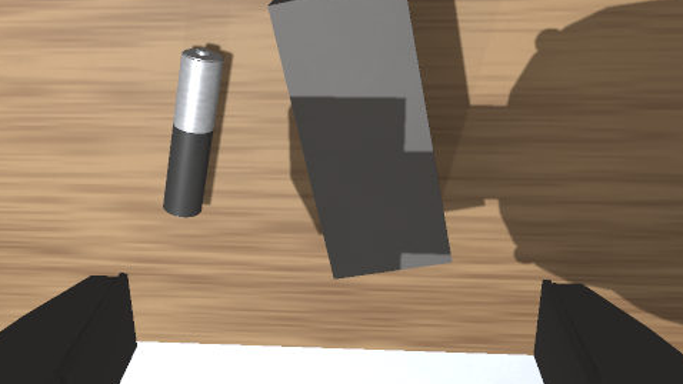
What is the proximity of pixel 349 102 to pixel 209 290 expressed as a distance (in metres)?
0.088

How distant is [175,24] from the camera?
0.178m

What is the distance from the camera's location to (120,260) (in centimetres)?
20.8

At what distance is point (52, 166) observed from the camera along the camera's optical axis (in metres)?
0.197

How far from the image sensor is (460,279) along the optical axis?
20.4 cm

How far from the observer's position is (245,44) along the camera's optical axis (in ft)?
0.588

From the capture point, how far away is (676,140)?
183mm

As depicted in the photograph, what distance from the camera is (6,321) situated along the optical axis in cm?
22.0

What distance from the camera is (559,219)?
194mm

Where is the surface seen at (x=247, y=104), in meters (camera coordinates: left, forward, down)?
(0.025, 0.186, -0.023)

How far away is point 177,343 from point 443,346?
81 millimetres

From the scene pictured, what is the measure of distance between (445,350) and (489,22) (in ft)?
0.319

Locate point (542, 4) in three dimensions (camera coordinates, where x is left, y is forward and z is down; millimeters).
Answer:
(-48, 171, -45)
